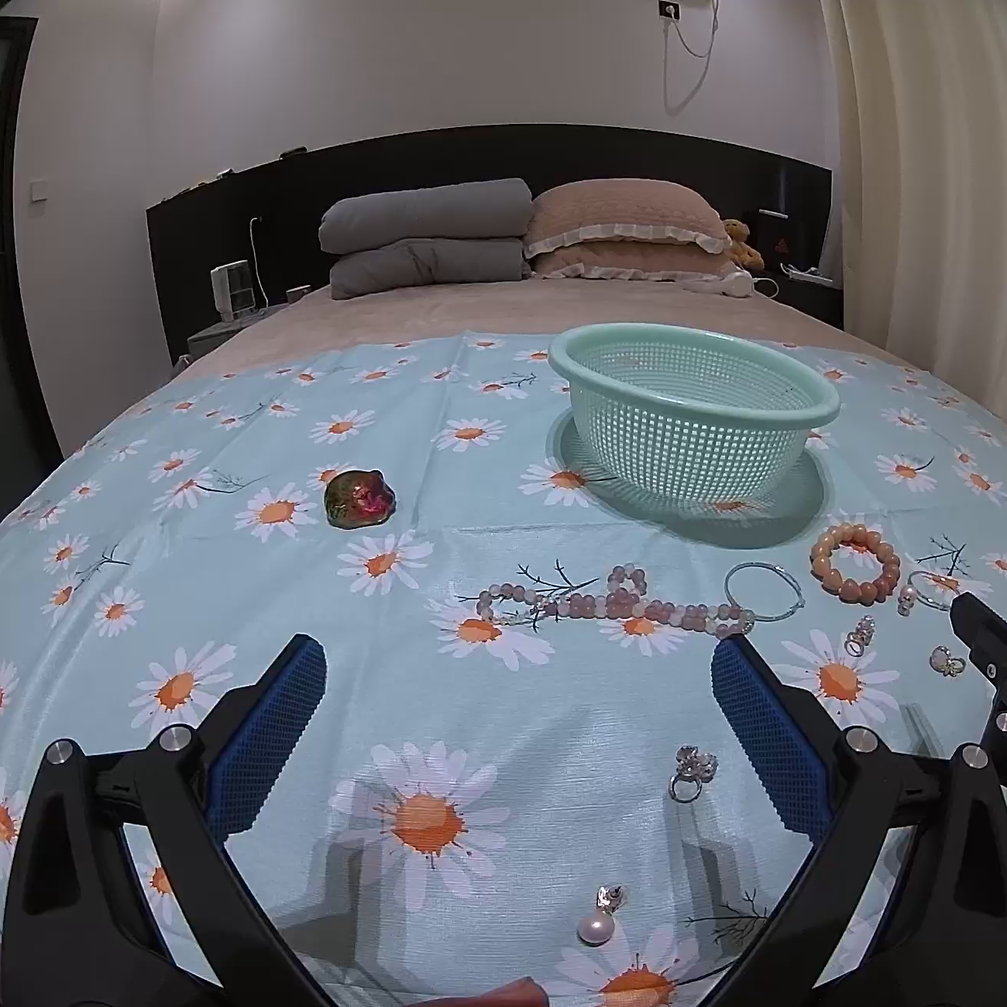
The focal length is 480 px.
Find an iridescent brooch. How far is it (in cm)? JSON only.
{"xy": [359, 500], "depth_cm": 28.5}
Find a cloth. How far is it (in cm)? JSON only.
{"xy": [207, 588], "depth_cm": 23.2}
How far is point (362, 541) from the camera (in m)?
0.27
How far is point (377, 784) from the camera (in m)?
0.14
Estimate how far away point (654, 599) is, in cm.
22.6
